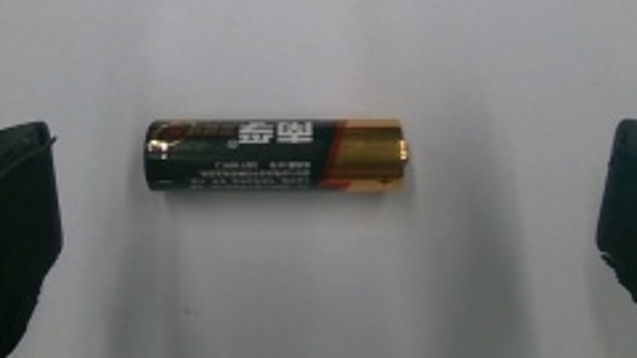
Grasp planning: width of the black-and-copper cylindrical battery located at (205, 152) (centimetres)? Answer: Around 1.3 centimetres.
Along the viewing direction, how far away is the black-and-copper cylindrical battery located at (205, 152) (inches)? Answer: Around 4.2 inches.
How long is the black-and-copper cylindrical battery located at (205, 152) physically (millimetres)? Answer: Around 49 millimetres.
